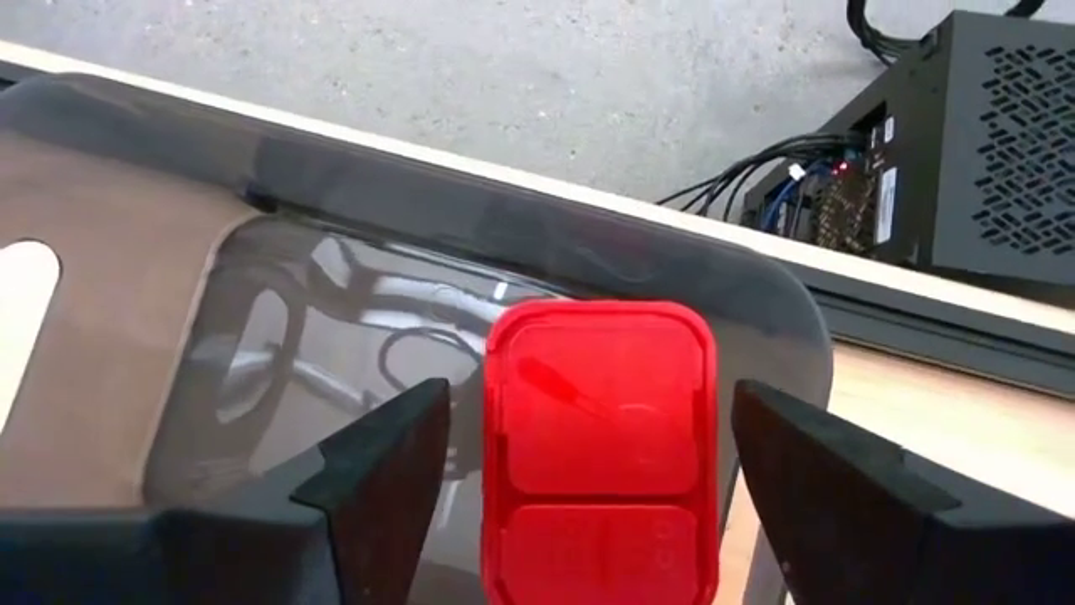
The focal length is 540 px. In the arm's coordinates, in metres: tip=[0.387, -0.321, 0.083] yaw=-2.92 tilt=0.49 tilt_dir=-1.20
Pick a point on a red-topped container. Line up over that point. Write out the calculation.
Red-topped container: pixel (600, 441)
Where the gripper would land: (591, 395)
Offset right in the image ≈ 0.001 m
Offset up in the image ≈ -0.008 m
Image right, in the arm's axes = (cos(yaw), sin(yaw)) = (cos(-2.92), sin(-2.92)) = (-0.976, -0.220)
Image up, in the arm's axes = (-sin(yaw), cos(yaw)) = (0.220, -0.976)
Move = offset right * image right + offset up * image up = 0.001 * (-0.976, -0.220) + (-0.008) * (0.220, -0.976) = (-0.003, 0.008) m
New position = tip + move = (0.387, -0.321) + (-0.003, 0.008) = (0.384, -0.313) m
Length of the move = sqrt((-0.003)^2 + 0.008^2) = 0.009 m
Already lined up (within 0.02 m)? 0.009 < 0.02, so yes
